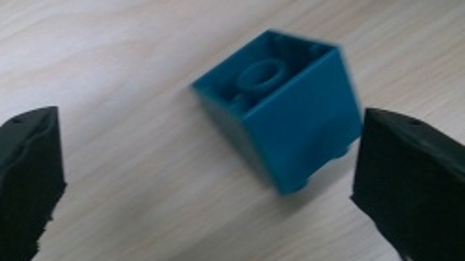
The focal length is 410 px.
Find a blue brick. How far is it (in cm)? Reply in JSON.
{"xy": [277, 97], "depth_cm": 10.2}
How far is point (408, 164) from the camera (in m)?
0.077
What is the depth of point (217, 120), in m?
0.125
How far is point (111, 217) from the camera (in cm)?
12.3
